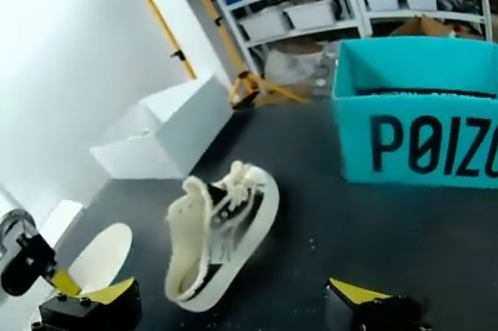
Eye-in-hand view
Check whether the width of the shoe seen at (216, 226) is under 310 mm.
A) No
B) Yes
B
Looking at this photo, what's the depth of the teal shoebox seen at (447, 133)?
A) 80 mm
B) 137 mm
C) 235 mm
C
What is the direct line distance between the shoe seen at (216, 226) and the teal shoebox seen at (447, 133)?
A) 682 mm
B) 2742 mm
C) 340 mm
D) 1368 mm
C
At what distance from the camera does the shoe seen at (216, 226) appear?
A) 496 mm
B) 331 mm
B
